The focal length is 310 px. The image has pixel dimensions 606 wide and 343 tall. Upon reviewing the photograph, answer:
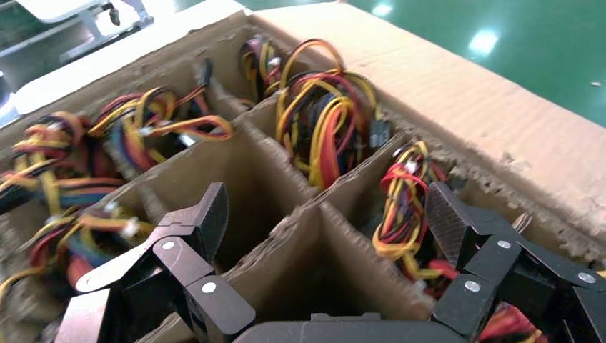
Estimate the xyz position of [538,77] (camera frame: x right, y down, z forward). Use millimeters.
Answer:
(1097, -460, 1454)

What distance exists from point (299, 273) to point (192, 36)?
0.757ft

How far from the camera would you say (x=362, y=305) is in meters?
0.23

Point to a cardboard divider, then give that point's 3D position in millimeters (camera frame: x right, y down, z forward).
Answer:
(301, 250), at (-3, 52, 214)

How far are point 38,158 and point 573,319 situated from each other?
0.27 m

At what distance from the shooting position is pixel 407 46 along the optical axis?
299 mm

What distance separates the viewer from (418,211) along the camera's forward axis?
16.5cm

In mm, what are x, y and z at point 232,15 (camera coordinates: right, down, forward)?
(-71, -156, 302)

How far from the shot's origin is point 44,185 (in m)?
0.18

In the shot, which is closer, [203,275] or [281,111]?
[203,275]

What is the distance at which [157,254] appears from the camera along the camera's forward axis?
95 mm

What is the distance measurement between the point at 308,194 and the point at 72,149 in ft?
0.56

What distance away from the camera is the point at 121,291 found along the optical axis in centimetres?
8.7

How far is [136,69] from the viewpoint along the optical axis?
26.7 centimetres

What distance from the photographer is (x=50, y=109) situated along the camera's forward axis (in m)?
0.24

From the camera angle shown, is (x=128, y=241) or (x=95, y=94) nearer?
(x=128, y=241)

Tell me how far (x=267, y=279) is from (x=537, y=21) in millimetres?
2190

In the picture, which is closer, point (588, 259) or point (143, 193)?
point (588, 259)
